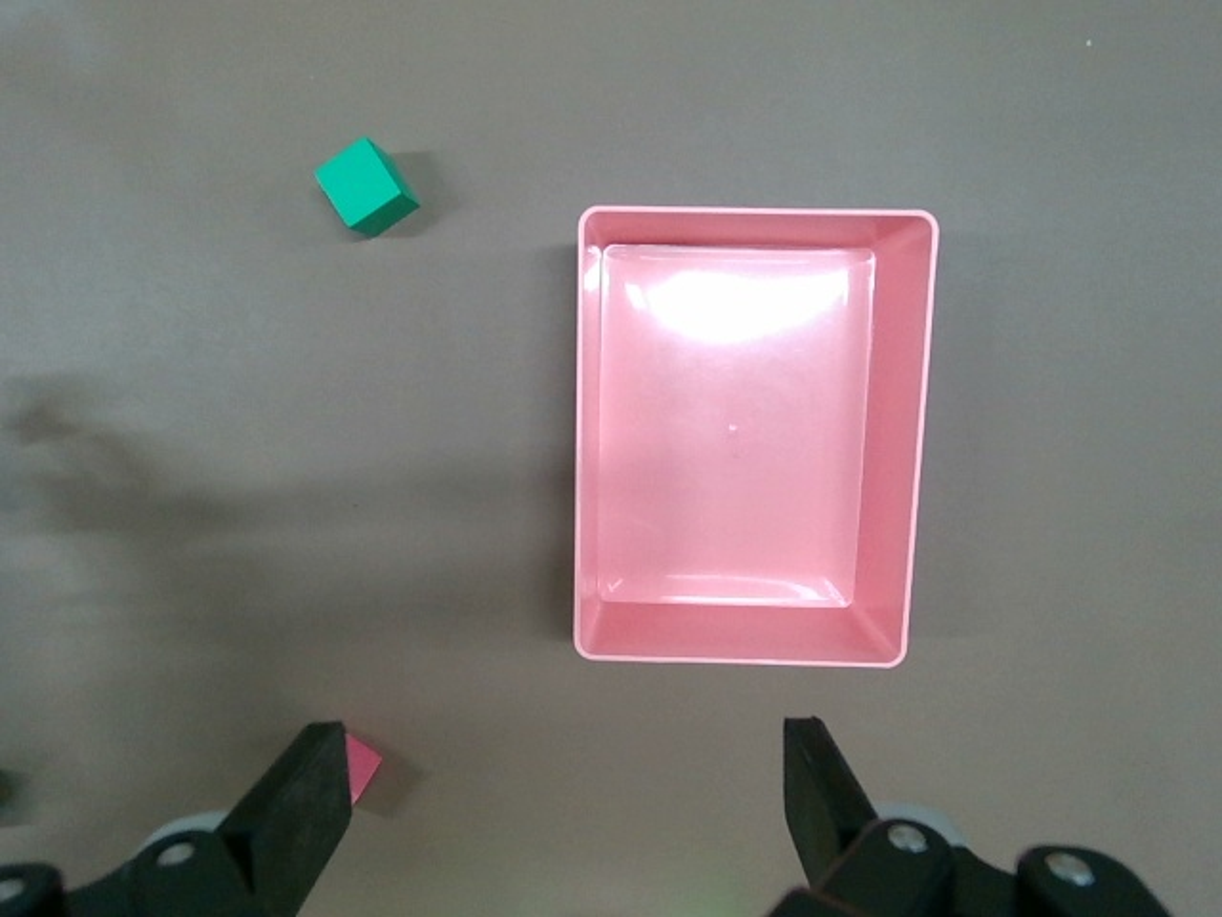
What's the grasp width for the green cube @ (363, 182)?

Approximately 0.055 m.

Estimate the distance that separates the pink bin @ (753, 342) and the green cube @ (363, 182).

About 0.324 m apart.

